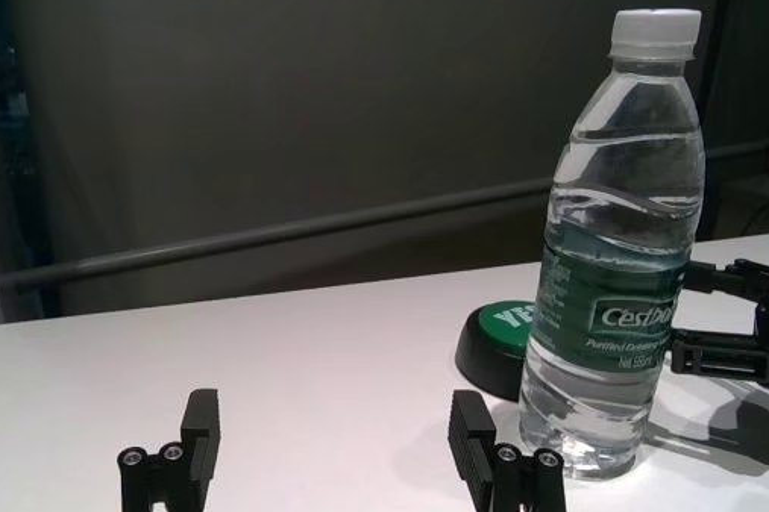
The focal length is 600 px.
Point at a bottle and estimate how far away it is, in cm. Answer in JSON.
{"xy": [612, 293], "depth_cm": 27.8}
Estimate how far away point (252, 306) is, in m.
0.519
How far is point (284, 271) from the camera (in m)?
1.074
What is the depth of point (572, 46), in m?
1.090
